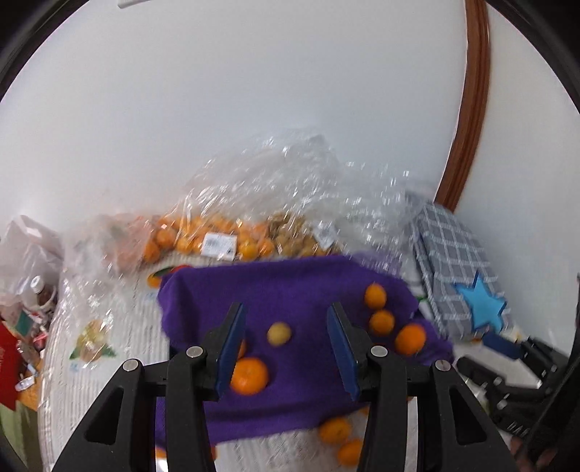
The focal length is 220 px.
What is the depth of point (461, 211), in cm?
52.6
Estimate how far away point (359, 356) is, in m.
0.07
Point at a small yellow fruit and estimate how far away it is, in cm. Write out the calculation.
Location: (279, 334)
Opposite edges: (270, 326), (286, 342)
Size in pixels = sqrt((286 - 270)^2 + (342 - 326)^2) = 23 px
True size ≈ 2.6 cm
Distance = focal length * true size / size in pixels = 220 * 2.6 / 23 = 24.9 cm
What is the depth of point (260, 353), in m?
0.24
